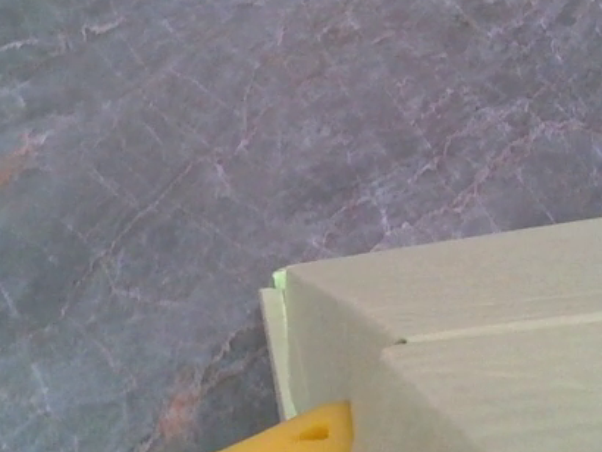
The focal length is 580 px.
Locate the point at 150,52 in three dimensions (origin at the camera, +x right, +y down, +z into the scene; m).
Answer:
(-0.056, -0.066, 0.220)

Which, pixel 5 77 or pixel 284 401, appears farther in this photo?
pixel 5 77

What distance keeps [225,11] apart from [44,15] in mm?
66

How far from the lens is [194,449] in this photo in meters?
0.189

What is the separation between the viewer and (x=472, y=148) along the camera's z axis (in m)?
0.227

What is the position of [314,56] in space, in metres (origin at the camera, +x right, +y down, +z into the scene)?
(0.006, -0.068, 0.229)

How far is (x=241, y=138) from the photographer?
0.710 feet

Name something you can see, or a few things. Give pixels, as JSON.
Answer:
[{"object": "paper box", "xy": [564, 396]}]

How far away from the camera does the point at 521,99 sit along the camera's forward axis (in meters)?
0.236

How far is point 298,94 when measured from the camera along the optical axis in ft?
0.734

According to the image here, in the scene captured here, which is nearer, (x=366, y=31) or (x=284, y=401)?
(x=284, y=401)

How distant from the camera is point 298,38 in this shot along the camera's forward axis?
230 millimetres

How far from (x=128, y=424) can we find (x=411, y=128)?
146mm

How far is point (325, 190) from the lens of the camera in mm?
215

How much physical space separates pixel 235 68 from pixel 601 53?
0.164 m

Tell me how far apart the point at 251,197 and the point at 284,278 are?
0.033 m

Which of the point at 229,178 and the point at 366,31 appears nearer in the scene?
the point at 229,178

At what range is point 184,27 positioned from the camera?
0.225 metres
